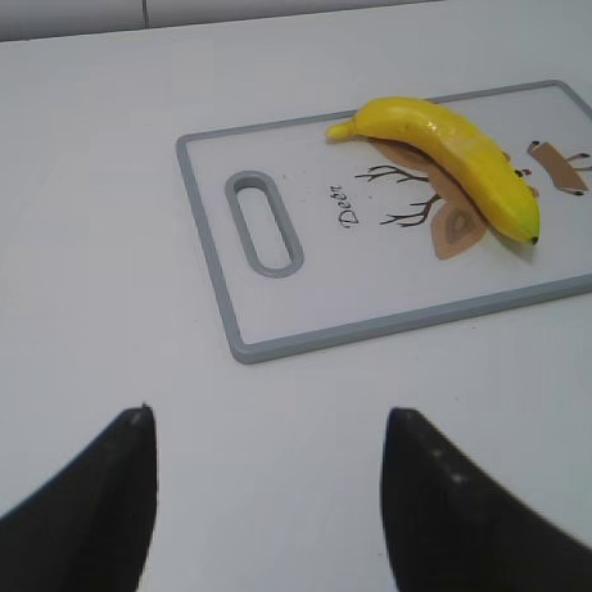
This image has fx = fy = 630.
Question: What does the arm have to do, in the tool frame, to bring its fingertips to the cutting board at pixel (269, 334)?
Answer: 0.3 centimetres to the right, then 9.5 centimetres down, then 26.6 centimetres forward

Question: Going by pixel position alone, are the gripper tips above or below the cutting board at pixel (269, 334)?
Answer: Below

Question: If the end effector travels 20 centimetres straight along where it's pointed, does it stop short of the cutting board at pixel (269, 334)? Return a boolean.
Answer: True

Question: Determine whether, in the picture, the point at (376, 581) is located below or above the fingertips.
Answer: Below

